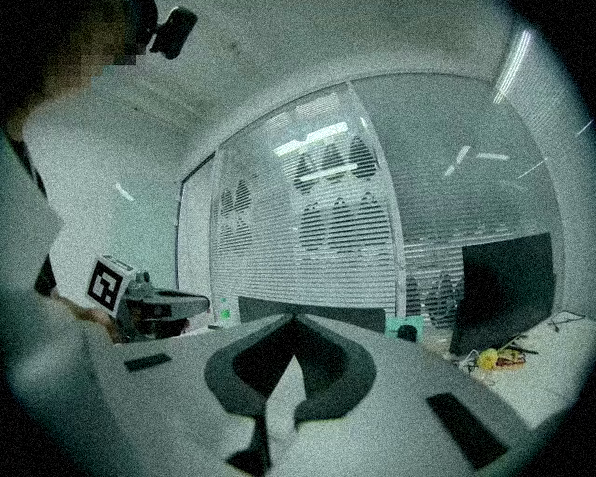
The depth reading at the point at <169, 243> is 57.1 inches.
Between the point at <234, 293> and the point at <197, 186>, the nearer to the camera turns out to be the point at <234, 293>.
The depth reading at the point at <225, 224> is 41.9 inches.
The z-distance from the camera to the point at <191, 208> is 57.9 inches.
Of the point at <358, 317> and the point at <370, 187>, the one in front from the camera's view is the point at <358, 317>.
